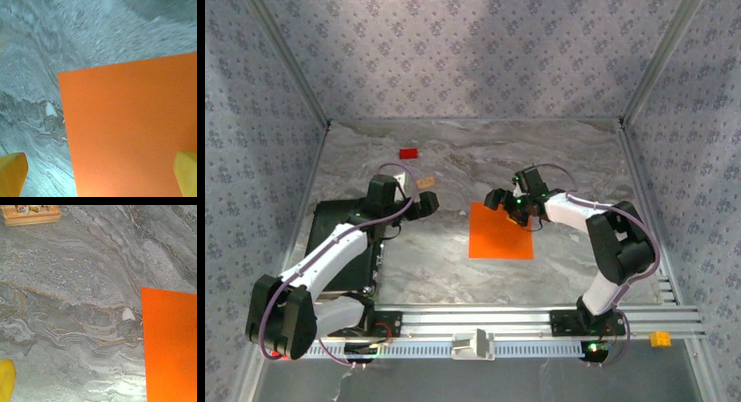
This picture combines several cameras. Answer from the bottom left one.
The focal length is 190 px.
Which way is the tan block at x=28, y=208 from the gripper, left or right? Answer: left
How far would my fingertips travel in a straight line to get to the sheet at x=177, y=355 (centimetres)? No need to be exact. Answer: 23
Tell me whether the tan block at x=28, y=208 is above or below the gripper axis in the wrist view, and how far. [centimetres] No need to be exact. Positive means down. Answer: -7
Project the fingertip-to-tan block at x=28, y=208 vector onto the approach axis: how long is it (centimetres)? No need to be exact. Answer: 15
